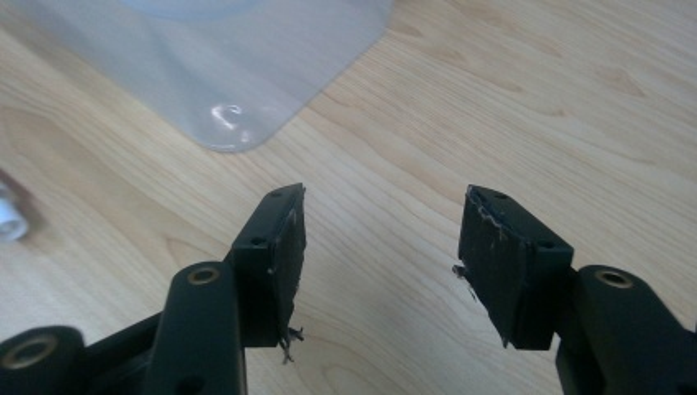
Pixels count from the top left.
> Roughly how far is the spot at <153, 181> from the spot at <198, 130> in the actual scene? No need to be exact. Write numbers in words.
four centimetres
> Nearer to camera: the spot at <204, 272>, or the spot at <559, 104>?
the spot at <204, 272>
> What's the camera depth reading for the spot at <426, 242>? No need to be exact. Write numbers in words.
nineteen centimetres
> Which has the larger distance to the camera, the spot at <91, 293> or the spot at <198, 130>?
the spot at <198, 130>
